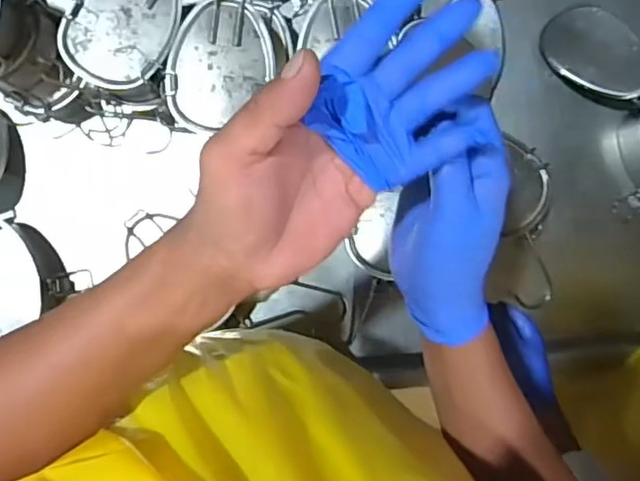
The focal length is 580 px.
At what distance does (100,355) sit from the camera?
322mm

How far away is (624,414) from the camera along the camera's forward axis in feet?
2.356

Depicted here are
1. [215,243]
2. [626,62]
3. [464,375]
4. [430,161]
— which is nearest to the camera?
[215,243]

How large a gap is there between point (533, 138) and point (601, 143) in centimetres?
9.0

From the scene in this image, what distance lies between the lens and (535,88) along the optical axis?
78.3 centimetres

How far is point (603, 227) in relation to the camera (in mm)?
798

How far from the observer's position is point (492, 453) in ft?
1.396

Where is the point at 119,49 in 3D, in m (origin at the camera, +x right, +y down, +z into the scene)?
(-0.228, -0.217, 0.621)

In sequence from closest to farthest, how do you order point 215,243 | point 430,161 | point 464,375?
point 215,243, point 430,161, point 464,375

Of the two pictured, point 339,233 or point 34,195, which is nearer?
point 339,233

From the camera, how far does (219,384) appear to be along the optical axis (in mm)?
392

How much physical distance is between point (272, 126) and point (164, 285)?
11.2 cm

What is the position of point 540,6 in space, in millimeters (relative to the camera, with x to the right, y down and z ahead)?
(297, -318, 766)

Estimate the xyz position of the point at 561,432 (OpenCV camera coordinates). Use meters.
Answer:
(0.280, 0.218, 0.724)

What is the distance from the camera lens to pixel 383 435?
0.375 m

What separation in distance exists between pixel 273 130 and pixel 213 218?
59 mm

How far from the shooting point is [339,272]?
0.775 m

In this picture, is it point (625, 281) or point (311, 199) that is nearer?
point (311, 199)

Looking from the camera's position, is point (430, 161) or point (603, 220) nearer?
point (430, 161)

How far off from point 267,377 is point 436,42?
24.6cm

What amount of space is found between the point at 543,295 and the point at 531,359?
93 mm

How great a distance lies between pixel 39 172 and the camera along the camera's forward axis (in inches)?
29.66

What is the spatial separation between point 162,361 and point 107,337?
37 mm
